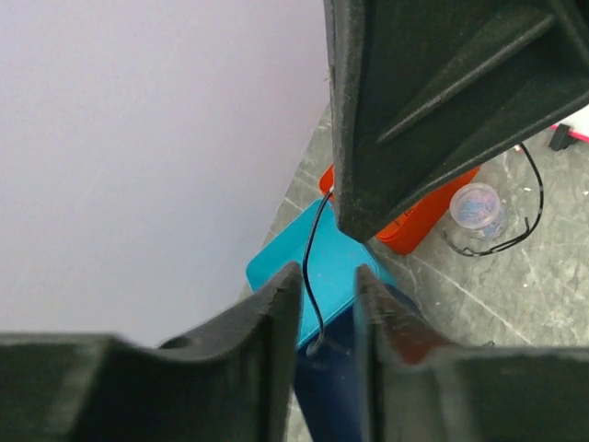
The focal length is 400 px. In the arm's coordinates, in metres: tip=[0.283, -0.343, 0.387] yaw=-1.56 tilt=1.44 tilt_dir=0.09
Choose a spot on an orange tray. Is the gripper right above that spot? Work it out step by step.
Orange tray: at (409, 229)
Spot straight below the gripper: (523, 392)
Offset right in the picture: about -0.096 m
Offset up in the picture: about 0.205 m
Picture right, in the arm's axes = (cos(yaw), sin(yaw)) = (cos(-1.56), sin(-1.56)) = (0.011, -1.000)
Picture up, in the arm's axes = (-sin(yaw), cos(yaw)) = (1.000, 0.011)
Move = offset right * picture right + offset up * picture up = -0.096 * (0.011, -1.000) + 0.205 * (1.000, 0.011) = (0.204, 0.098) m
Target = tip + move = (0.283, -0.343) + (0.204, 0.098) = (0.487, -0.245) m
Length of the move = sqrt(0.204^2 + 0.098^2) = 0.226 m
Lined up (within 0.02 m)? 0.226 >= 0.02, so no
